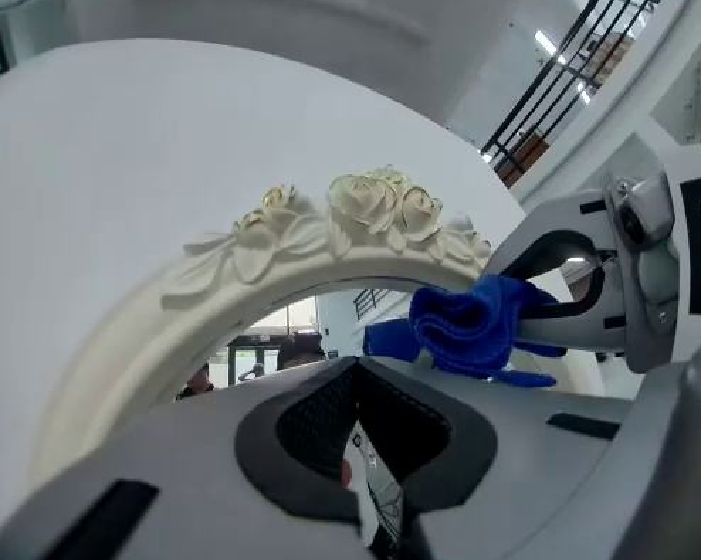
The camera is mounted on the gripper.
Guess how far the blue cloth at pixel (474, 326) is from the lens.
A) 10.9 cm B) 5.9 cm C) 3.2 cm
A
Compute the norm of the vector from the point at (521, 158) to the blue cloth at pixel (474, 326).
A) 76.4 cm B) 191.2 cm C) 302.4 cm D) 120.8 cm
C
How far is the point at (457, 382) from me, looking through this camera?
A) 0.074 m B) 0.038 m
A
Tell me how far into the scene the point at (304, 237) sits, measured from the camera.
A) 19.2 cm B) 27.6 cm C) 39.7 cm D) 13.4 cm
D
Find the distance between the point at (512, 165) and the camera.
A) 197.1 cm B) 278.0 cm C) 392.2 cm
A
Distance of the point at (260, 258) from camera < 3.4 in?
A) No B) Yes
A
